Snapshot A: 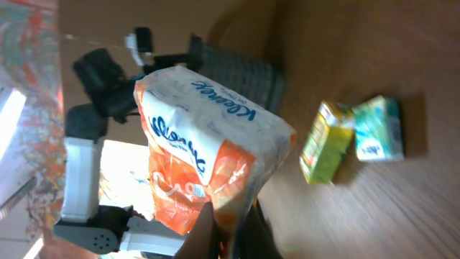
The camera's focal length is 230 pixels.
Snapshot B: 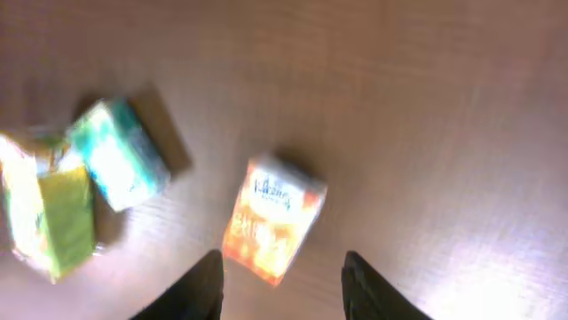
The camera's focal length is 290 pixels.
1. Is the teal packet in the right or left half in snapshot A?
right
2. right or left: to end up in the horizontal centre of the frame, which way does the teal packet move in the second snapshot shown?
right
